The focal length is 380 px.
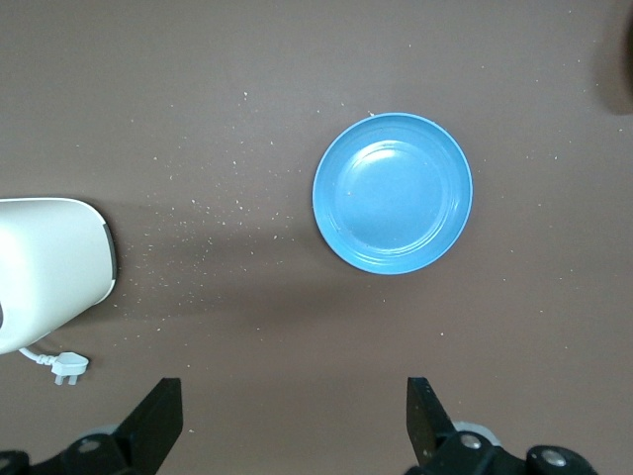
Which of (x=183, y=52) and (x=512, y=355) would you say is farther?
(x=512, y=355)

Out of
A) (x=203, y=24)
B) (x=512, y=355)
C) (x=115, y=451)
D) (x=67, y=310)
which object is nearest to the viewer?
(x=115, y=451)

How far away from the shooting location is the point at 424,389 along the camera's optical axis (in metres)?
0.135

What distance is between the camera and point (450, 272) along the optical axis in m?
0.523

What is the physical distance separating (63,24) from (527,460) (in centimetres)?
56.4

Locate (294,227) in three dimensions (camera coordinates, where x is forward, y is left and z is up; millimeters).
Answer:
(494, 33, 19)

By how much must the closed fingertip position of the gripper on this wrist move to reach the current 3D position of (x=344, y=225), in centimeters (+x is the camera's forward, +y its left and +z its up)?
(32.6, -4.2, 8.3)

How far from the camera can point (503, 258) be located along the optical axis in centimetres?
52.6

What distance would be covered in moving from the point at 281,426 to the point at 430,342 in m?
0.245

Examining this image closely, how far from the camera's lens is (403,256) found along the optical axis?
0.497m

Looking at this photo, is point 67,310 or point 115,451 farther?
point 67,310

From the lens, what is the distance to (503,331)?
0.547m

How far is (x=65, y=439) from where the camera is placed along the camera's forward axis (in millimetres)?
527

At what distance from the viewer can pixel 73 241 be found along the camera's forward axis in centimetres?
39.0

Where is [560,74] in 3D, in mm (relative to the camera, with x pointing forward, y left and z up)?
(483, -306, 212)

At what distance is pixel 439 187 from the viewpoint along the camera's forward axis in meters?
0.487

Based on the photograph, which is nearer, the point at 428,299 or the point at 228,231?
the point at 228,231

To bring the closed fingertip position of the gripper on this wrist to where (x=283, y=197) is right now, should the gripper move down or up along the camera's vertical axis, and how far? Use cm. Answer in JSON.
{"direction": "up", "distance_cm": 11.8}

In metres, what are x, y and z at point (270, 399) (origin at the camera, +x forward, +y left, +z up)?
(0.539, 0.070, -0.222)

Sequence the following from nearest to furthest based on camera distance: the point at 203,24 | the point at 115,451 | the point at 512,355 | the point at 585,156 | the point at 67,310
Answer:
the point at 115,451, the point at 67,310, the point at 203,24, the point at 585,156, the point at 512,355

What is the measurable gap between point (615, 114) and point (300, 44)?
420 millimetres

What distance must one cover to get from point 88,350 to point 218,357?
0.170 meters

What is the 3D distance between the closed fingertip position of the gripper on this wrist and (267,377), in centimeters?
39.4

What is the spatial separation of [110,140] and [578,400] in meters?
0.751

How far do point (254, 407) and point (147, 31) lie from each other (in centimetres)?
49.8

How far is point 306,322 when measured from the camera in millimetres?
521

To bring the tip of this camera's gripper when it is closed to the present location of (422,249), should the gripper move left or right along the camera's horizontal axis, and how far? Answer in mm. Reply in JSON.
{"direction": "right", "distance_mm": 143}
